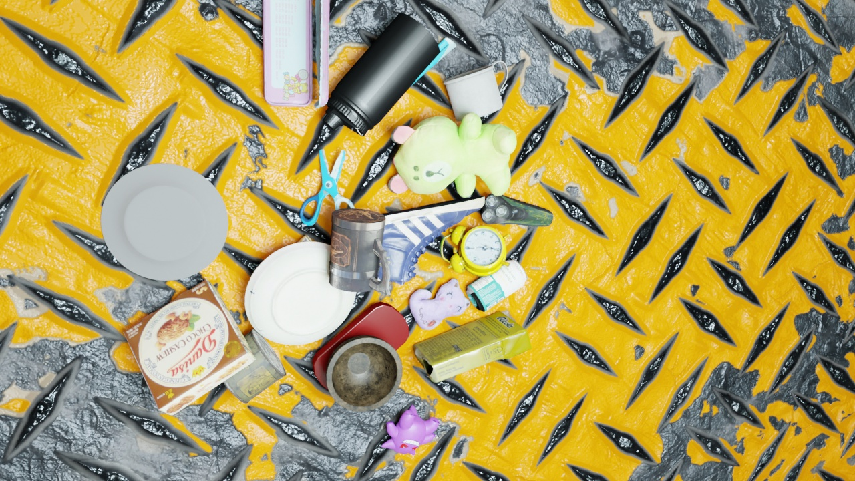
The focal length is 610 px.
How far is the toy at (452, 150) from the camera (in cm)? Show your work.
Edge pixels: (392, 139), (517, 139)
Real size ≈ 19.8 cm
Size in pixels = 517 - 392 = 125 px
Depth = focal length × real size / size in pixels = 610 × 19.8 / 125 = 96.6 cm
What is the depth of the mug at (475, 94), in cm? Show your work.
Edge pixels: (448, 98), (507, 76)
Real size ≈ 10.2 cm
Size in pixels = √((507 - 448)² + (98 - 76)²) = 63 px
Depth = focal length × real size / size in pixels = 610 × 10.2 / 63 = 98.8 cm
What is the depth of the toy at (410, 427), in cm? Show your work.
Edge pixels: (414, 405), (397, 452)
Real size ≈ 8.7 cm
Size in pixels = √((414 - 397)² + (452 - 405)²) = 50 px
Depth = focal length × real size / size in pixels = 610 × 8.7 / 50 = 106.1 cm
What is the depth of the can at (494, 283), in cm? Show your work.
Edge pixels: (471, 302), (523, 268)
Real size ≈ 11.0 cm
Size in pixels = √((523 - 471)² + (302 - 268)²) = 62 px
Depth = focal length × real size / size in pixels = 610 × 11.0 / 62 = 108.2 cm
